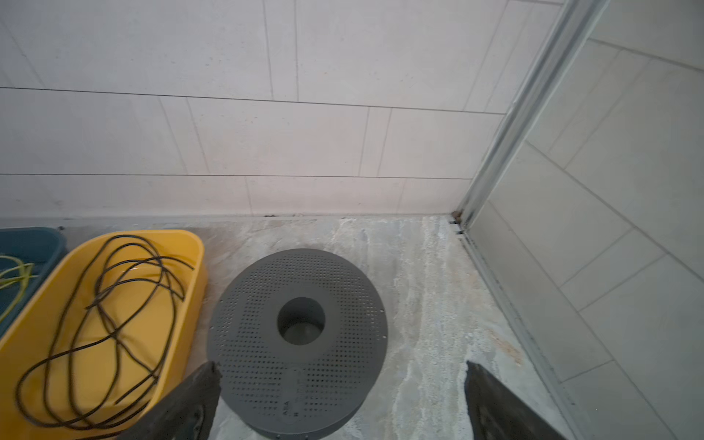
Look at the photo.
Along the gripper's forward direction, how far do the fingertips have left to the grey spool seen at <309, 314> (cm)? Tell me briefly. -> Estimated 19.5 centimetres.
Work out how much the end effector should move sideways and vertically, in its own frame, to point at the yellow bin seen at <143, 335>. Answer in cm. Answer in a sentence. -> Shift 24.9 centimetres left and 16.1 centimetres down.
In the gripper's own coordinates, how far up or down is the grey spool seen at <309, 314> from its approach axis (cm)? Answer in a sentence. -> You'd move 15.1 centimetres down.
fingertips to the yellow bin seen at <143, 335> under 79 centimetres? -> yes
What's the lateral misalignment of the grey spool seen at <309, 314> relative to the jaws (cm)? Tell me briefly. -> Should be 3.7 centimetres left.
